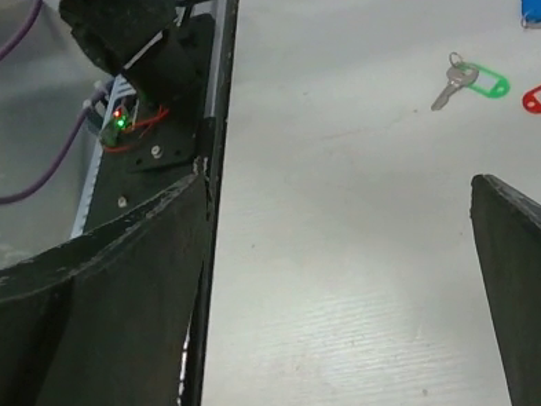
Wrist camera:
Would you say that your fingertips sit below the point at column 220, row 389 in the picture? no
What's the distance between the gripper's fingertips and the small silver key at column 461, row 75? about 32.9 centimetres
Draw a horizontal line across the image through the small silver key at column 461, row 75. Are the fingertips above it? no
